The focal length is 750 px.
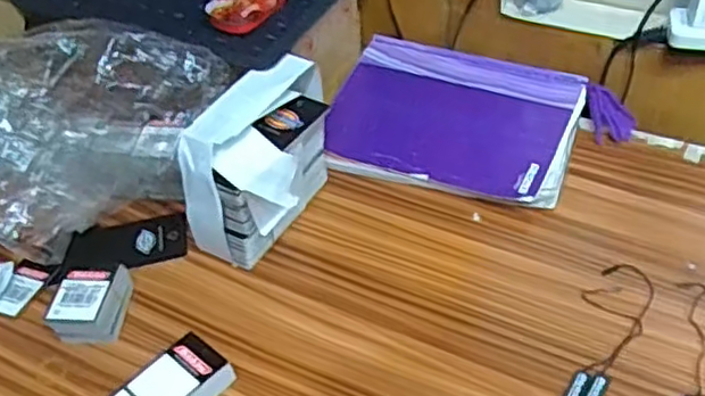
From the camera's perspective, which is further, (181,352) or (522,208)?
(522,208)

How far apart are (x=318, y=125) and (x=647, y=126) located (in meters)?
0.282

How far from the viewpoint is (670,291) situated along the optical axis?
510 millimetres

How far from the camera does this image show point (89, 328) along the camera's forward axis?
50.3 cm

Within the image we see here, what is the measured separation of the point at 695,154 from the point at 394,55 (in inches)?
10.61

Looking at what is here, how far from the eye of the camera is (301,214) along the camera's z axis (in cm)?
59.4

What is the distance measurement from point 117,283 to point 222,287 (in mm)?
74

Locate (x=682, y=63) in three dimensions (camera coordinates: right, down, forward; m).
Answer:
(0.263, -0.107, 0.597)

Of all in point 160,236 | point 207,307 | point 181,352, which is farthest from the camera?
point 160,236

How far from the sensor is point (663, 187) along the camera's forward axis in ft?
1.929

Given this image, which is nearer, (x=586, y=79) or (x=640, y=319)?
(x=640, y=319)

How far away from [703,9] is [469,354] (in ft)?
1.018

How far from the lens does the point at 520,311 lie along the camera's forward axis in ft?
1.682

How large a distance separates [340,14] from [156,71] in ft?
0.622

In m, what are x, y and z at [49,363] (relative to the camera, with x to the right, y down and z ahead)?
(-0.209, 0.114, 0.516)

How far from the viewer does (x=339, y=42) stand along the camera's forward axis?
66.2 centimetres

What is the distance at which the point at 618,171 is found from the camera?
60.3cm

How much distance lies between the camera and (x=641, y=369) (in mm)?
470

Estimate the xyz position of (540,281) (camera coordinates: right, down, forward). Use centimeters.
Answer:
(13.2, 5.9, 52.8)

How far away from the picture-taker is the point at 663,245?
1.769 feet

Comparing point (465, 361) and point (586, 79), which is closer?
point (465, 361)

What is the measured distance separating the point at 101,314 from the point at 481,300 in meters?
0.260

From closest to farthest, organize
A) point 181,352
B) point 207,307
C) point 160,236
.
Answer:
1. point 181,352
2. point 207,307
3. point 160,236
